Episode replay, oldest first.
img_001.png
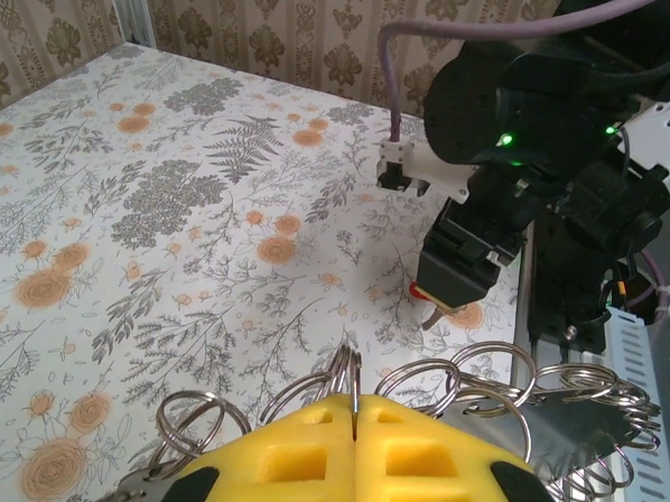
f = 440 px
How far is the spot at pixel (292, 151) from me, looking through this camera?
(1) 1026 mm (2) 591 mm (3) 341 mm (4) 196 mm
2
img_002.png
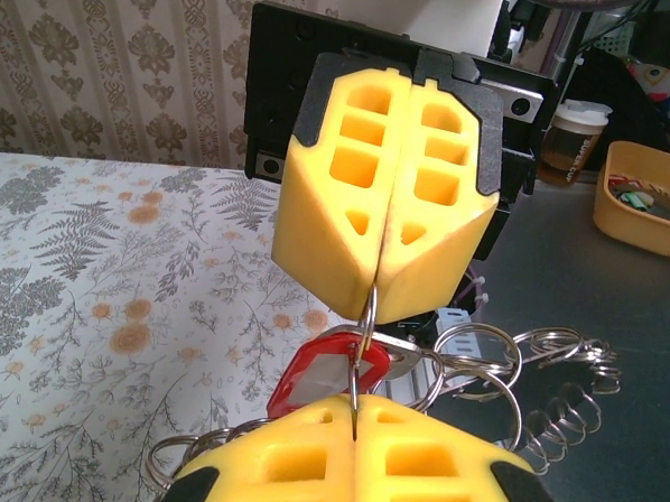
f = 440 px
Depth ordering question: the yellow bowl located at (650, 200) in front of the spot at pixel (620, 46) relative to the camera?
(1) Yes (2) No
1
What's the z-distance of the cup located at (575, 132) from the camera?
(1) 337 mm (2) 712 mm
2
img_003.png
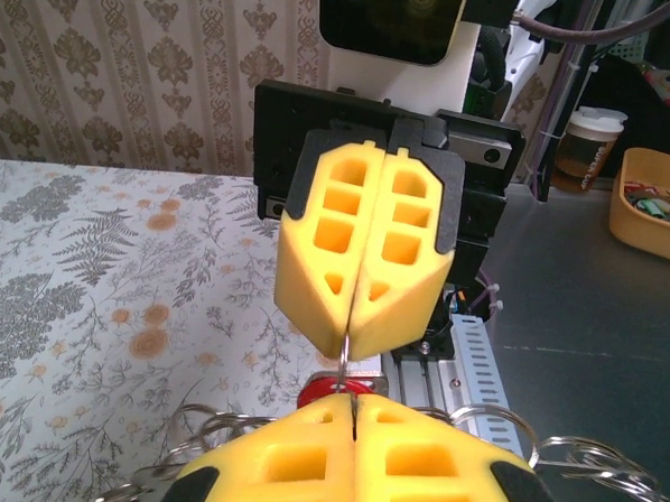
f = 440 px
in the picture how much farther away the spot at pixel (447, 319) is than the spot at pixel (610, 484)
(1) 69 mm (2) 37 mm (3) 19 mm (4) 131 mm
4
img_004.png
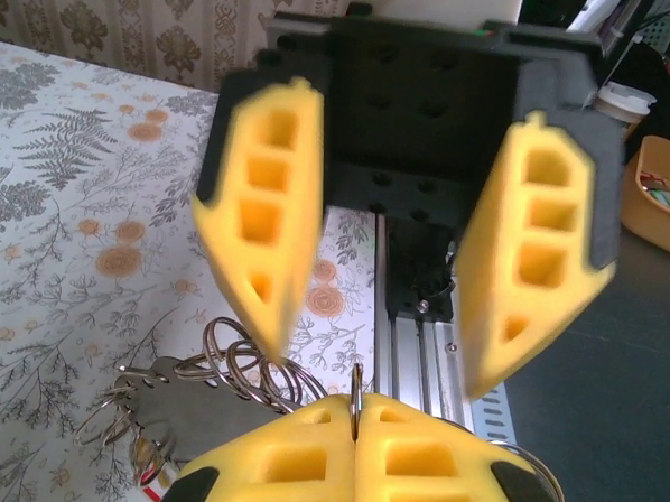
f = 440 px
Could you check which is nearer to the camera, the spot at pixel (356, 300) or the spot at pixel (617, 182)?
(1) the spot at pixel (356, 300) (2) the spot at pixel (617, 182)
2
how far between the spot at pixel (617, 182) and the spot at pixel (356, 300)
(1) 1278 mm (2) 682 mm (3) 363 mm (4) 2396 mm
3
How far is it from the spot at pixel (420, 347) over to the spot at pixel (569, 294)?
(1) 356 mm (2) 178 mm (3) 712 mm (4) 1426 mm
1
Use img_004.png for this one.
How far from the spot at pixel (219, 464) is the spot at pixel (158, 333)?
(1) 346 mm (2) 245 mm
1
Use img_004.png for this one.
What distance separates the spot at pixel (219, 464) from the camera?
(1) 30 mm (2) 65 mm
2
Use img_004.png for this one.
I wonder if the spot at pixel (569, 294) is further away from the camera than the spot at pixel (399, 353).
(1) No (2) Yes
1
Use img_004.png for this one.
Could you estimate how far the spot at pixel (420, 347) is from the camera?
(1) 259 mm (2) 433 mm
2
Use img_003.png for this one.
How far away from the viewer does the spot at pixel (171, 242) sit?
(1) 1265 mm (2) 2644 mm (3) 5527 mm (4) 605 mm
4
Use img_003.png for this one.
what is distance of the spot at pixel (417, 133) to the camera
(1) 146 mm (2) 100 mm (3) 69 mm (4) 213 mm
1
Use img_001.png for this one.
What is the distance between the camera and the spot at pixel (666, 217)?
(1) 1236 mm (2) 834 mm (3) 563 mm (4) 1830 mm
3
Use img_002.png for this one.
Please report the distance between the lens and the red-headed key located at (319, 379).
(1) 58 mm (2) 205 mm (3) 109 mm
3
